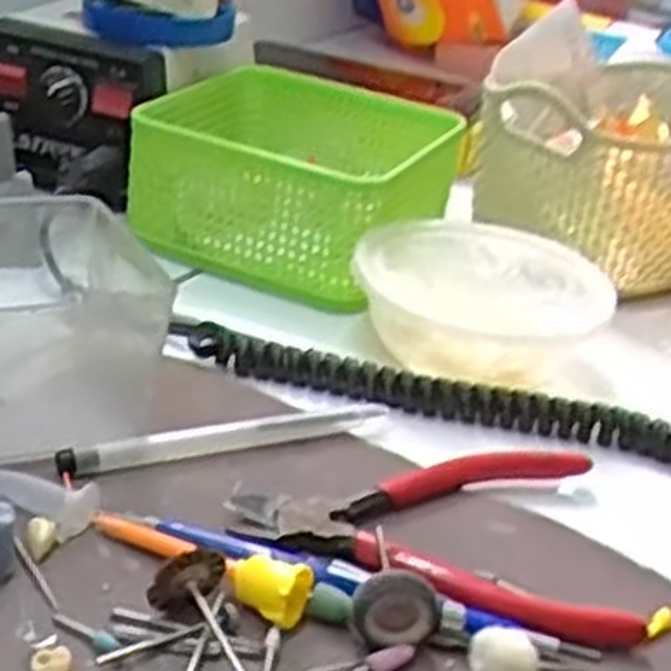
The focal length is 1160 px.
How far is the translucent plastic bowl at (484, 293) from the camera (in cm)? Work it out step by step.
Edges: (351, 270), (617, 304)
Physical size ≈ 11.2 cm
Size in pixels = √((617 − 351)² + (304 − 270)²) = 268 px
Distance = focal length × physical size / size in pixels = 1160 × 11.2 / 268 = 48.5 cm
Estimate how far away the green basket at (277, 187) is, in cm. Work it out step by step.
Edges: (131, 137), (444, 214)
Physical size ≈ 16.0 cm
Size in pixels = √((444 − 131)² + (214 − 137)²) = 322 px
Distance = focal length × physical size / size in pixels = 1160 × 16.0 / 322 = 57.6 cm
